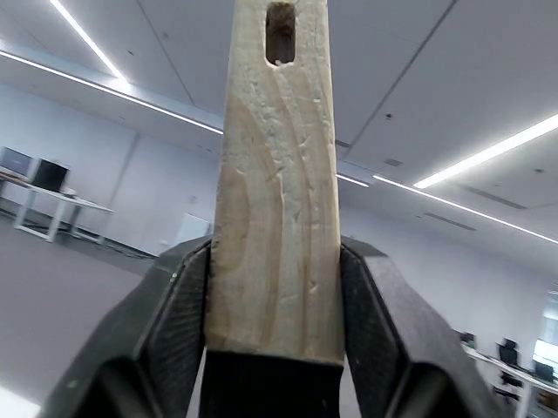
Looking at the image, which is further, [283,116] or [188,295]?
[283,116]

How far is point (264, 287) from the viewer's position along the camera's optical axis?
0.259 ft

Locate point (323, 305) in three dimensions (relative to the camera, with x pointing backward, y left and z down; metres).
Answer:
(-0.078, -0.014, 0.024)

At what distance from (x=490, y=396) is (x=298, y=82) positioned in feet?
0.32

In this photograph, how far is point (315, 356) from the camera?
0.246 ft

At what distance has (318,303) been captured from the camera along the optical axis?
0.08 m

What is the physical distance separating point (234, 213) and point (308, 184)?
0.03 m

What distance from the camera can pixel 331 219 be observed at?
0.275ft

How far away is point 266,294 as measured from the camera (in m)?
0.08

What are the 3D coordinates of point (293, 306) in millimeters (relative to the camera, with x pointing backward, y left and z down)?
(-78, -5, 24)

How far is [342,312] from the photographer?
0.255 feet

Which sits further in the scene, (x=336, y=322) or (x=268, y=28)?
(x=268, y=28)

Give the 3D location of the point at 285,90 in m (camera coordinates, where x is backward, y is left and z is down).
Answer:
(-0.091, -0.003, -0.047)

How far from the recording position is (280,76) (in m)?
0.09

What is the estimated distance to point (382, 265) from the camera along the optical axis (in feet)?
0.22

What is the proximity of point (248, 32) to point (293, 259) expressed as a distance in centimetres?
8.3

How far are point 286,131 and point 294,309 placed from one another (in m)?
0.06

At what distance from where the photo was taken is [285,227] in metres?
0.08

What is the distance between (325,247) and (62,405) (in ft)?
0.22

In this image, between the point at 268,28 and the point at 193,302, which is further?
the point at 268,28
